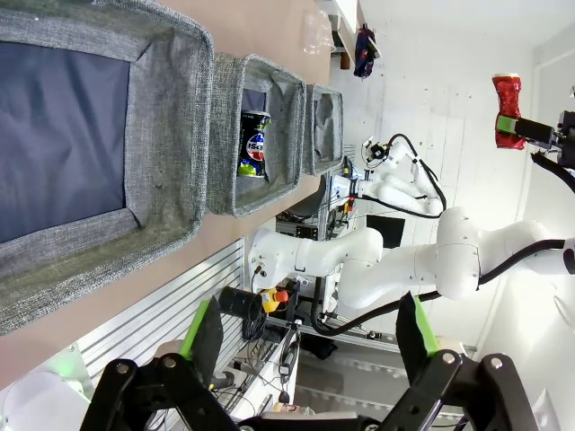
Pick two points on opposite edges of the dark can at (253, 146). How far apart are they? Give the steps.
Real span ~ 10.9 cm
Edge pixels: (251, 176), (256, 110)
Apparent span = sqrt((256 - 251)**2 + (176 - 110)**2) = 66 px
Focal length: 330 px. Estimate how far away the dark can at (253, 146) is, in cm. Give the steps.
Depth = focal length * real span / apparent span = 330 * 10.9 / 66 = 54.5 cm
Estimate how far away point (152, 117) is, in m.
0.331
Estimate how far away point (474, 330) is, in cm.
349.5
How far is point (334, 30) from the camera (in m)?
1.878
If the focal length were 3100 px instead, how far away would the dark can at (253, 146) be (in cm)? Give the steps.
Depth = focal length * real span / apparent span = 3100 * 10.9 / 66 = 512.0 cm
